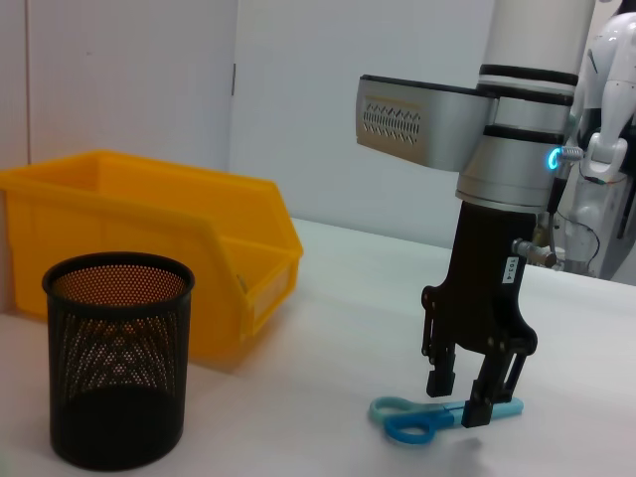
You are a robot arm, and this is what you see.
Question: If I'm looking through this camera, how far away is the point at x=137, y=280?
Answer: approximately 15.3 in

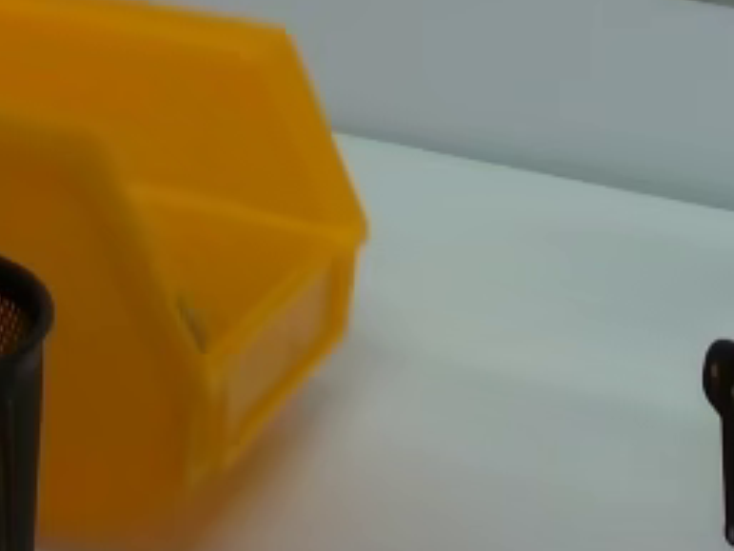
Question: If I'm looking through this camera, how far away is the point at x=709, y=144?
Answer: approximately 32.6 in

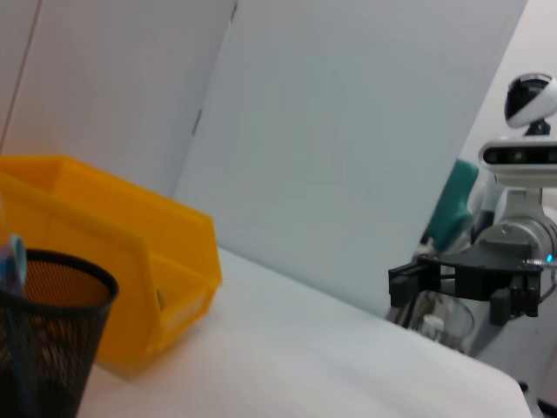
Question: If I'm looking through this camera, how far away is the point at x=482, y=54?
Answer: approximately 29.2 in

